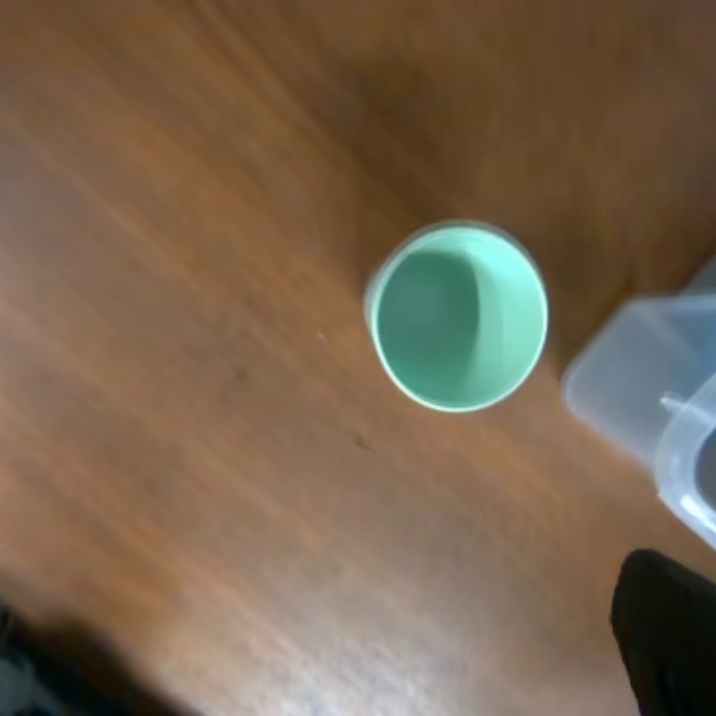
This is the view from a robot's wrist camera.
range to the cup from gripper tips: 28.2 centimeters
